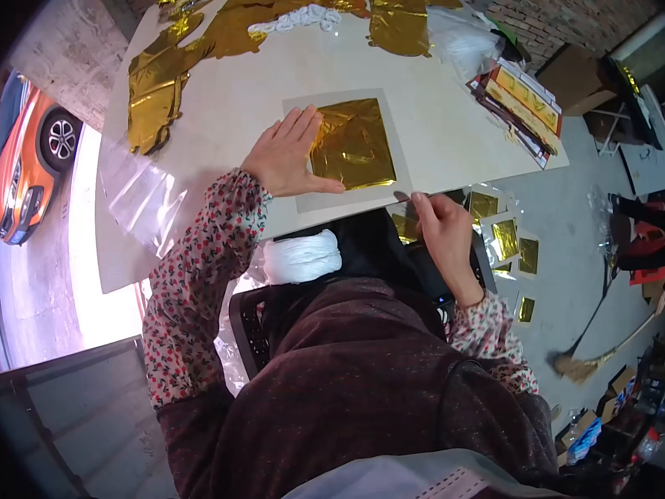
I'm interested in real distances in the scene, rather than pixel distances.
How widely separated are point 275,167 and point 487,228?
83.0 centimetres

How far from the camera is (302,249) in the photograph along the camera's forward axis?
501mm

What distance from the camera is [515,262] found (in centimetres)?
81.7

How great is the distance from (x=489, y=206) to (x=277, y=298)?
0.816 metres

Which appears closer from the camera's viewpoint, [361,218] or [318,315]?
[318,315]

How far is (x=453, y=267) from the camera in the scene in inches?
12.04

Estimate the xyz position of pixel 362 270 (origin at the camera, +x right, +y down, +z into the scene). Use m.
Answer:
(0.060, 0.042, 0.515)

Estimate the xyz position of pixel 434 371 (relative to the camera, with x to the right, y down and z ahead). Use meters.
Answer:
(0.106, 0.130, 0.233)

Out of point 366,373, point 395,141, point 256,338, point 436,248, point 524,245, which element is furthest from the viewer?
point 524,245

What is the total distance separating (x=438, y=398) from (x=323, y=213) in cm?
26.0

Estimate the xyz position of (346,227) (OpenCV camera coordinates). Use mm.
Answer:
(28, -46, 536)

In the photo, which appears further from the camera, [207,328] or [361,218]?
[361,218]

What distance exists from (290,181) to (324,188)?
49 millimetres

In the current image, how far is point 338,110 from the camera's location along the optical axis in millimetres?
344

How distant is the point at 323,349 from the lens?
11.51 inches

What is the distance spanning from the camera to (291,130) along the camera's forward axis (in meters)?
0.329

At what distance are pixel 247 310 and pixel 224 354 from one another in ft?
2.663

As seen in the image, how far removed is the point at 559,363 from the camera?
1.059m

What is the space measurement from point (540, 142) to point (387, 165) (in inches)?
13.20

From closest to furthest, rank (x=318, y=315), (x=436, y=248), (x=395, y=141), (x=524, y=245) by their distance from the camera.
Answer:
(x=436, y=248) → (x=395, y=141) → (x=318, y=315) → (x=524, y=245)

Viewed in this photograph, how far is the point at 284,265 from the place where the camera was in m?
0.494

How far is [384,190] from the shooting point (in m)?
0.344

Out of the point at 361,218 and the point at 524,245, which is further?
the point at 524,245
